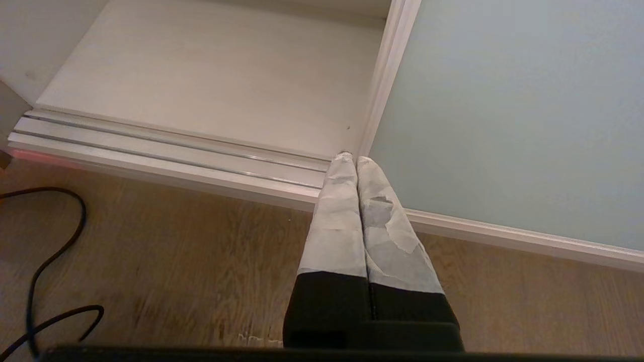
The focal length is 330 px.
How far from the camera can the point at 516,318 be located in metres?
0.658

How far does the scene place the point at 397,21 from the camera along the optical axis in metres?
0.283

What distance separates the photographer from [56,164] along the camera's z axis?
728mm

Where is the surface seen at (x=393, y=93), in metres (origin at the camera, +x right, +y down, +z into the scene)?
(0.081, -0.101, 0.370)

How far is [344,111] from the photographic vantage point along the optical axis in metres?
0.747

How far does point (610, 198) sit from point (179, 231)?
2.565 feet

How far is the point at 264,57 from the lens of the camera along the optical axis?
802 millimetres

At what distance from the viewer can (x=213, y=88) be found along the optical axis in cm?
75.1

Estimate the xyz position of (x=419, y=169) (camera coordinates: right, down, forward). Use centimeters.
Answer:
(15.2, -1.9, 50.6)

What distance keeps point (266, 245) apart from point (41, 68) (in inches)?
24.80

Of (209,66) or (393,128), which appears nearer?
(393,128)

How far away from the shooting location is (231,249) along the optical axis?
2.225 ft

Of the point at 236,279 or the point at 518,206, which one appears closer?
the point at 518,206

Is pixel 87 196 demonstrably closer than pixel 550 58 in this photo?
No

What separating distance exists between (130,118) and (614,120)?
32.76 inches

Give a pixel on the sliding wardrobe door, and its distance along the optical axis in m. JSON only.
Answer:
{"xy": [503, 110], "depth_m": 0.370}

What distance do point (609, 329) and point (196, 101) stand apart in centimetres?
101.2

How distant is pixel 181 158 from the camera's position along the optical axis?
2.240 ft
